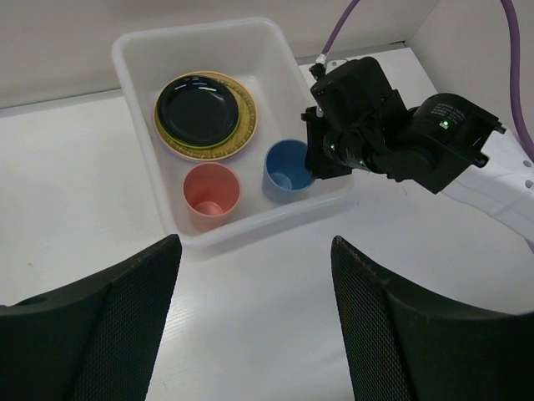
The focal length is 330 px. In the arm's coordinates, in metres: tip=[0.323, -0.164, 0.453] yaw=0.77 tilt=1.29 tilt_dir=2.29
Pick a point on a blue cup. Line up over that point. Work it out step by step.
Blue cup: at (286, 175)
Where the gripper would land: (209, 314)
Error right in the image ≈ 0.113 m
Error up in the image ≈ 0.233 m
Image right, in the arm's axes = (cos(yaw), sin(yaw)) = (cos(0.77), sin(0.77)) = (0.718, 0.696)
Image up, in the arm's axes = (-sin(yaw), cos(yaw)) = (-0.696, 0.718)
Move = error right × image right + error up × image up = 0.113 × (0.718, 0.696) + 0.233 × (-0.696, 0.718) = (-0.081, 0.246) m
New position = tip + move = (0.323, -0.164) + (-0.081, 0.246) = (0.242, 0.082) m
Length of the move = √((-0.081)² + 0.246²) = 0.259 m
Lined up already (within 0.02 m)? 0.259 ≥ 0.02, so no
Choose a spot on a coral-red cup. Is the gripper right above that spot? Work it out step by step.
Coral-red cup: at (212, 187)
Where the gripper would land: (209, 314)
Error right in the image ≈ -0.016 m
Error up in the image ≈ 0.192 m
Image right, in the arm's axes = (cos(yaw), sin(yaw)) = (cos(0.77), sin(0.77)) = (0.718, 0.696)
Image up, in the arm's axes = (-sin(yaw), cos(yaw)) = (-0.696, 0.718)
Move = error right × image right + error up × image up = -0.016 × (0.718, 0.696) + 0.192 × (-0.696, 0.718) = (-0.145, 0.127) m
New position = tip + move = (0.323, -0.164) + (-0.145, 0.127) = (0.178, -0.037) m
Length of the move = √((-0.145)² + 0.127²) = 0.193 m
Lined up (within 0.02 m)? 0.193 ≥ 0.02, so no
